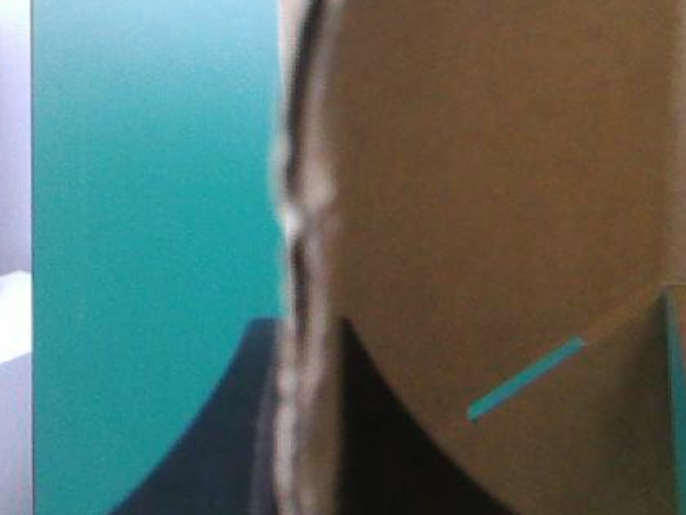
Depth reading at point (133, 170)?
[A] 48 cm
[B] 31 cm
[A]
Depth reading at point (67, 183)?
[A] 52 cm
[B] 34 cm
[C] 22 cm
[A]
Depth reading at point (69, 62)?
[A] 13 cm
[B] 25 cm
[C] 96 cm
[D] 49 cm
[D]
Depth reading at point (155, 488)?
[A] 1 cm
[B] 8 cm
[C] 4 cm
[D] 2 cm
[B]
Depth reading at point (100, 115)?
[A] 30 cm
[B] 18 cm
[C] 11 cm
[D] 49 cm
[D]
